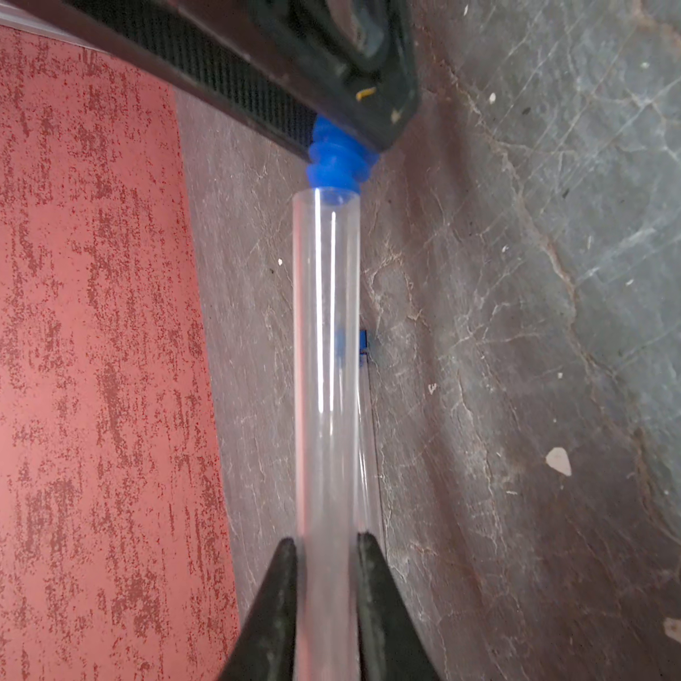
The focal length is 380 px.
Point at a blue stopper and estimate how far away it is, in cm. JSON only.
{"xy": [344, 162], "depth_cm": 8.5}
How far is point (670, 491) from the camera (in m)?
0.107
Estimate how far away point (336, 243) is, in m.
0.086
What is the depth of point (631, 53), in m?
0.109
